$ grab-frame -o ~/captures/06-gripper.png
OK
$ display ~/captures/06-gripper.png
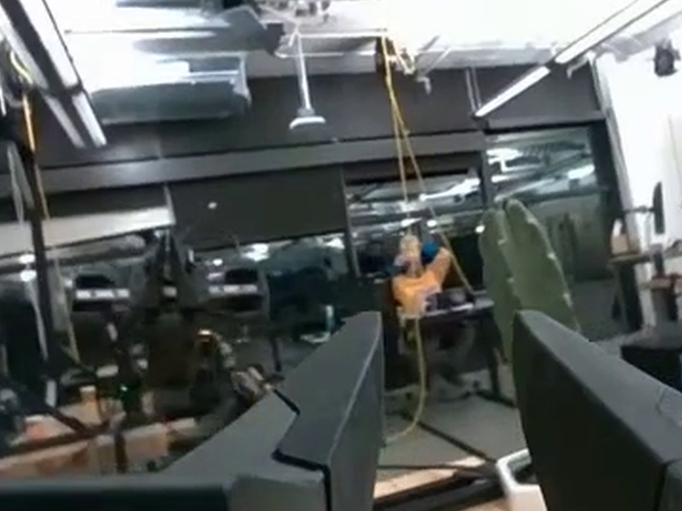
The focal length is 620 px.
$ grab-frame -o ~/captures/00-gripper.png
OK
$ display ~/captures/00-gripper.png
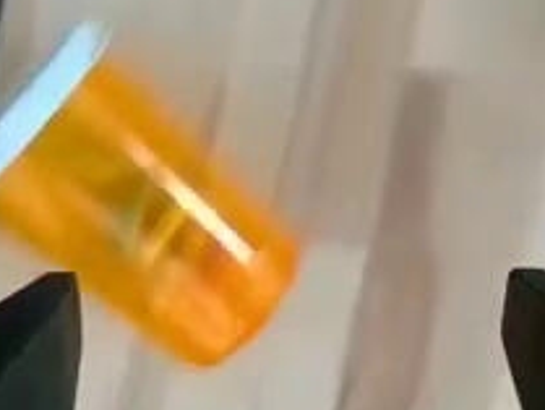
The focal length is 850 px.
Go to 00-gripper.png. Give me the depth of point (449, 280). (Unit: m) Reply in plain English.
Point (449, 280) sits about 0.22 metres away.

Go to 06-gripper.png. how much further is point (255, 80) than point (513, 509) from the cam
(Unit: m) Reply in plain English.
About 4.78 metres.

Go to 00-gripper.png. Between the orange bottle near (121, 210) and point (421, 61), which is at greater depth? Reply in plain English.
Point (421, 61), by depth.

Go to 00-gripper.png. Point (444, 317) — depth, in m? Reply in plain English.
It's 0.22 metres away.

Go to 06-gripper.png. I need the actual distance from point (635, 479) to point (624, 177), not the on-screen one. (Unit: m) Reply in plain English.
Looks like 6.15 metres.

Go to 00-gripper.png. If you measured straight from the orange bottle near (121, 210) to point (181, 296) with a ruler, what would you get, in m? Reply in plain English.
Roughly 0.02 metres.

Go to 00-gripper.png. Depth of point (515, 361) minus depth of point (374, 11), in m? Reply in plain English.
About -0.09 metres.

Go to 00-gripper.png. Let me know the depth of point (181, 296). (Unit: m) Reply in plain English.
Maybe 0.17 metres.

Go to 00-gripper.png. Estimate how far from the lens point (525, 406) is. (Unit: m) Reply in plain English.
I'd say 0.11 metres.

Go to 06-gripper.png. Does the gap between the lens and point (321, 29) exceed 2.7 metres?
Yes

